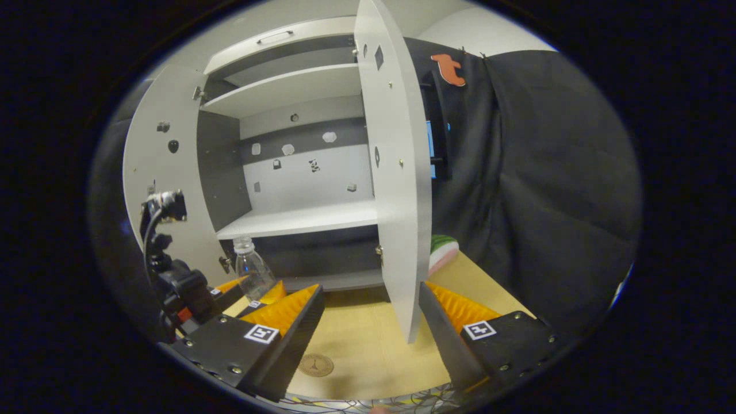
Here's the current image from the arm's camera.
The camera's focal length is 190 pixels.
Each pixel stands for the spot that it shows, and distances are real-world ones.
The Euclidean distance from point (292,246) to point (318,119) measures 60.7 centimetres.
Of point (299,190) and point (364,214), nearest the camera position is point (364,214).
From the viewpoint, point (397,332) is farther than point (418,146) by approximately 27.7 centimetres.
